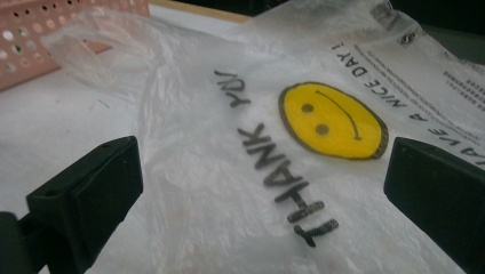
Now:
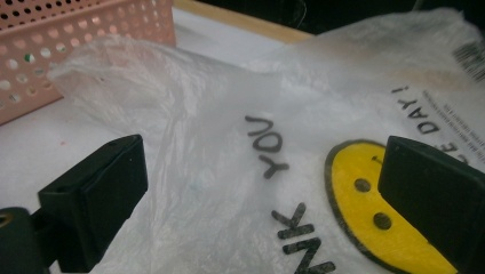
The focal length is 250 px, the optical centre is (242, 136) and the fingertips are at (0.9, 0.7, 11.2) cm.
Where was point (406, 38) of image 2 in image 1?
[337, 4]
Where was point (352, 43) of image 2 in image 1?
[298, 12]
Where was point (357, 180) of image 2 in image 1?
[303, 105]
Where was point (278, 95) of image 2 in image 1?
[242, 58]
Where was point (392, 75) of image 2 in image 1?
[330, 36]
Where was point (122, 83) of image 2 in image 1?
[110, 45]
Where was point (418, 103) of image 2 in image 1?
[351, 54]
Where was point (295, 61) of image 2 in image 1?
[255, 33]
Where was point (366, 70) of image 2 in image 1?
[311, 34]
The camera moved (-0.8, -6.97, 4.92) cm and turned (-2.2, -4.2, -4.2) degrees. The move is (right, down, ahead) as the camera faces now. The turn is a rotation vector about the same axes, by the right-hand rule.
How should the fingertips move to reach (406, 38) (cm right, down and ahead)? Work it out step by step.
Same point in image 1: (337, 4)
Lens distortion: small
Without the rotation = (337, 4) rotated by (2.2, 4.2, 4.2) degrees = (371, -5)
Parallax in y = -5 − 38 = -43 px
Pixels from centre = -5 − 136 = -141 px
Depth = (focal length × move down − pixels from centre × move ahead) ÷ parallax = (250 × (-6.97) − (-141) × 4.92) ÷ (-43) = (-1742.5 − (-693.72)) ÷ (-43) = -1048.78 ÷ (-43) = 24.4 cm
Right of the camera ≈ 16.3 cm
Down from the camera ≈ -9.8 cm
From the fingertips = (right, down, depth) − fingertips = (16.3, -9.8, 24.4) − (0.9, 0.7, 11.2) = (15.4, -10.5, 13.2) cm
Between the fingers? no
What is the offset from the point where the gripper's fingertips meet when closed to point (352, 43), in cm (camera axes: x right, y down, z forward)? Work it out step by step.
Same point in image 1: (298, 12)
Lens distortion: small
Without the rotation = (298, 12) rotated by (2.2, 4.2, 4.2) degrees = (329, 2)
Parallax in y = 2 − 43 = -41 px
Pixels from centre = 2 − 136 = -134 px
Depth = (focal length × move down − pixels from centre × move ahead) ÷ parallax = (250 × (-6.97) − (-134) × 4.92) ÷ (-41) = (-1742.5 − (-659.28)) ÷ (-41) = -1083.22 ÷ (-41) = 26.4 cm
Right of the camera ≈ 11.8 cm
Down from the camera ≈ -9.9 cm
From the fingertips = (right, down, depth) − fingertips = (11.8, -9.9, 26.4) − (0.9, 0.7, 11.2) = (10.9, -10.6, 15.2) cm
Between the fingers? no
